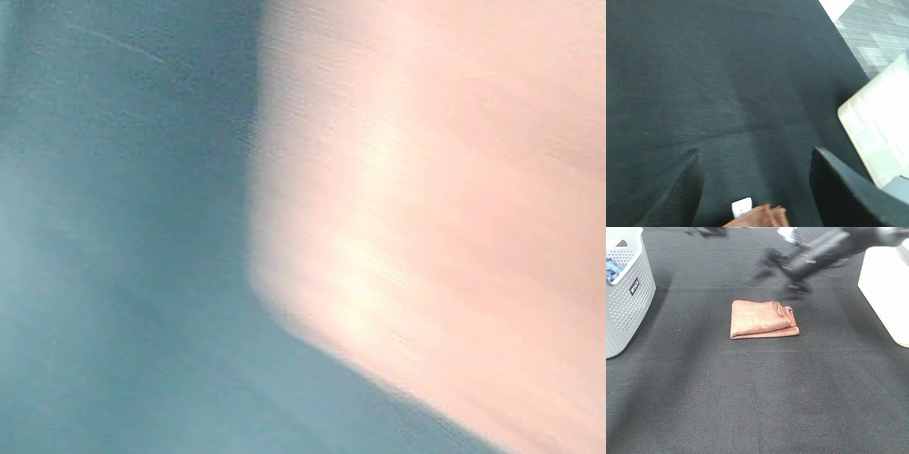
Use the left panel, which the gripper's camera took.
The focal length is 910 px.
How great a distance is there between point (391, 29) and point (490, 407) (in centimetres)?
10.9

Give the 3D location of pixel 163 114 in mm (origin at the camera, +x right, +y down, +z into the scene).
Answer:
(-52, -42, 338)

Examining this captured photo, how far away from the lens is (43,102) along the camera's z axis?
0.400 m

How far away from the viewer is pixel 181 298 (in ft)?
1.076

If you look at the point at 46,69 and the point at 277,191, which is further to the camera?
the point at 46,69

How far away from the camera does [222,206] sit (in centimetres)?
31.3

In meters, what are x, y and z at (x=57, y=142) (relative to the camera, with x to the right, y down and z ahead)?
(-0.106, -0.037, 0.391)

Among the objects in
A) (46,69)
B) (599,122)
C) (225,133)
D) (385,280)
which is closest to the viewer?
(599,122)

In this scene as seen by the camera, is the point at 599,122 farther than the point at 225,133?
No

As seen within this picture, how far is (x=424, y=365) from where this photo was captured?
0.821ft

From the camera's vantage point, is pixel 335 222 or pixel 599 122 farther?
pixel 335 222

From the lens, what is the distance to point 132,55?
353 mm

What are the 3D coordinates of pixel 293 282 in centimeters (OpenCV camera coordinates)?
(-0.3, 1.8, 28.8)

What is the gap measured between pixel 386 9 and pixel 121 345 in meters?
0.172

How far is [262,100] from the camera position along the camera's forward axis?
300 mm

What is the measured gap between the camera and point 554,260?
22.3 centimetres

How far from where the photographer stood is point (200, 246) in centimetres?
32.1

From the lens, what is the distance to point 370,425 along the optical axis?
0.868ft

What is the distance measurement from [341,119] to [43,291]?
0.607 feet

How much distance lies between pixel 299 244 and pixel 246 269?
0.026m

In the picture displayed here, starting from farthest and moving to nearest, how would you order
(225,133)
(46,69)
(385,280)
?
(46,69) → (225,133) → (385,280)

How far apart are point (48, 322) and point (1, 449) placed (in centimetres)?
7.1

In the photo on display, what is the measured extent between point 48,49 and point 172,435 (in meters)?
0.179
